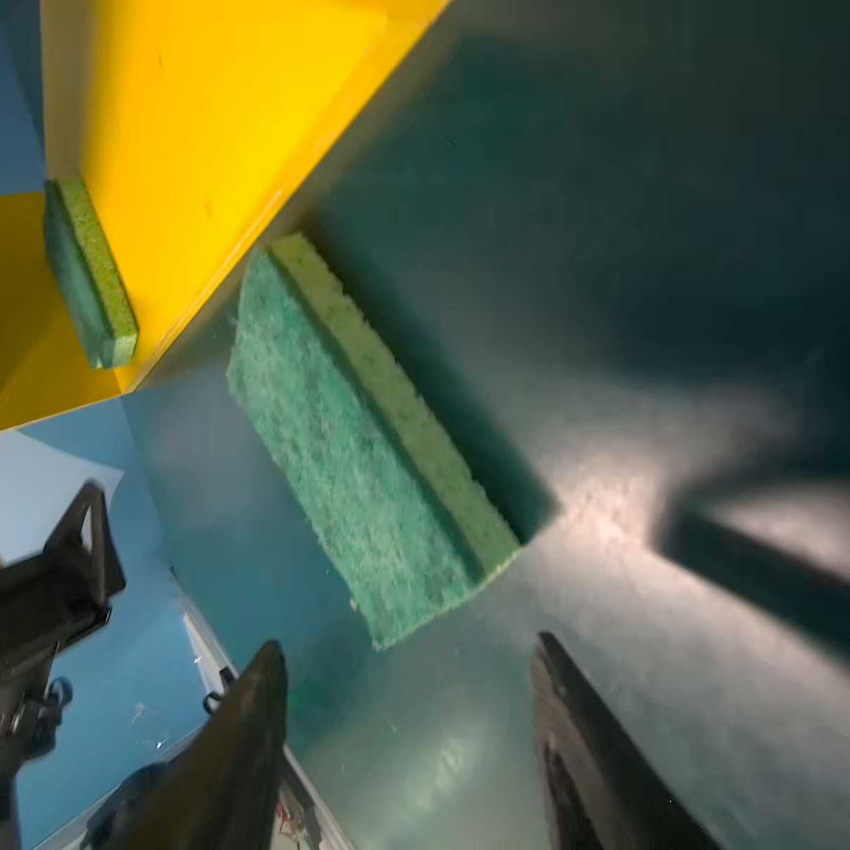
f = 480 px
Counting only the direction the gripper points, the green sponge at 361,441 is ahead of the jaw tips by 0.05 m.
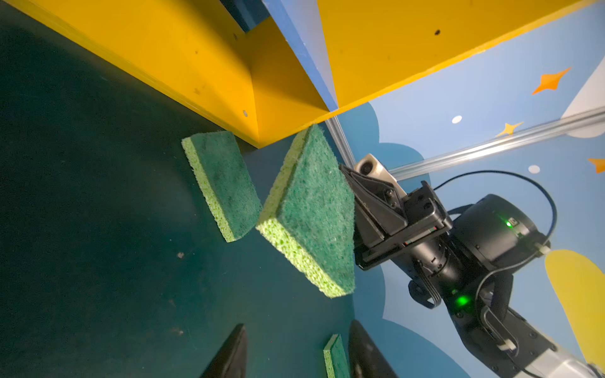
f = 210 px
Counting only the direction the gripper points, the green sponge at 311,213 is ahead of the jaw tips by 0.04 m.
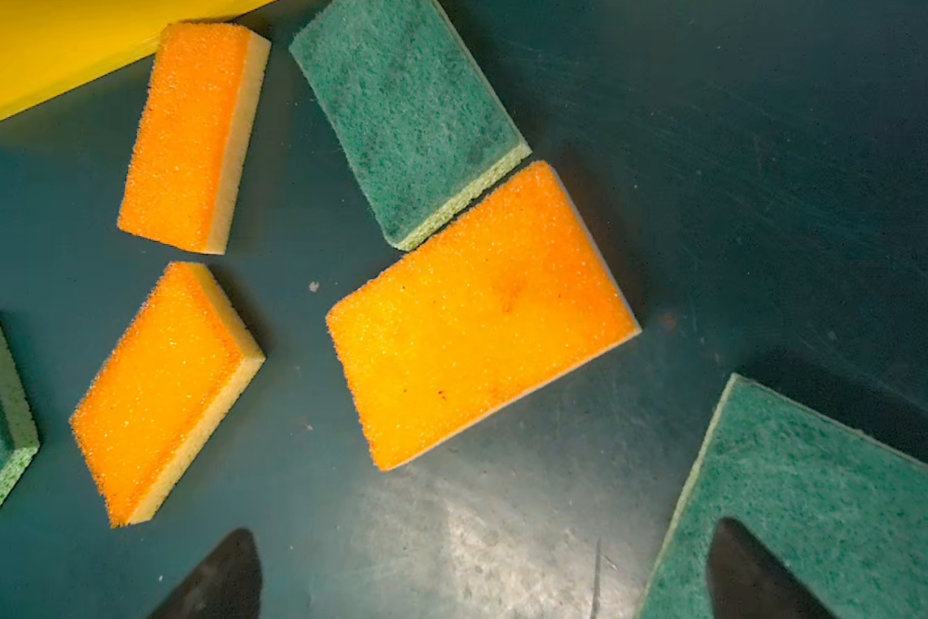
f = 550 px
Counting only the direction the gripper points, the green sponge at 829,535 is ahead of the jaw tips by 0.04 m.
